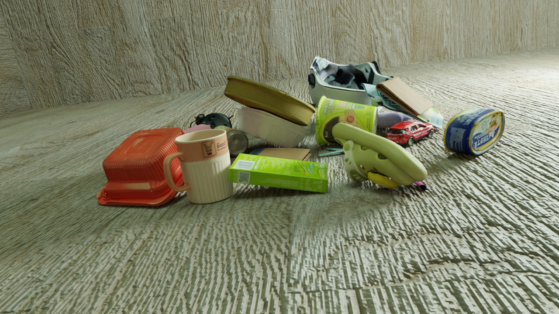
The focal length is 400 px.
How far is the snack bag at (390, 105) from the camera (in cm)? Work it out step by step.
Endpoints: (365, 91), (443, 120)
Physical size ≈ 19.1 cm
Size in the image = √((443 - 365)² + (120 - 91)²) = 83 px
Distance = focal length × physical size / size in the image = 400 × 19.1 / 83 = 92.0 cm
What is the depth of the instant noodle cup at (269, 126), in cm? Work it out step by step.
Endpoints: (236, 109), (309, 132)
Physical size ≈ 17.6 cm
Size in the image = √((309 - 236)² + (132 - 109)²) = 77 px
Distance = focal length × physical size / size in the image = 400 × 17.6 / 77 = 91.4 cm
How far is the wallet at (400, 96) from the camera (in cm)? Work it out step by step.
Endpoints: (382, 81), (423, 112)
Physical size ≈ 11.4 cm
Size in the image = √((423 - 382)² + (112 - 81)²) = 51 px
Distance = focal length × physical size / size in the image = 400 × 11.4 / 51 = 89.4 cm
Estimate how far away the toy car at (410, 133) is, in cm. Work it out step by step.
Endpoints: (390, 140), (431, 123)
Physical size ≈ 9.2 cm
Size in the image = √((431 - 390)² + (140 - 123)²) = 44 px
Distance = focal length × physical size / size in the image = 400 × 9.2 / 44 = 83.6 cm
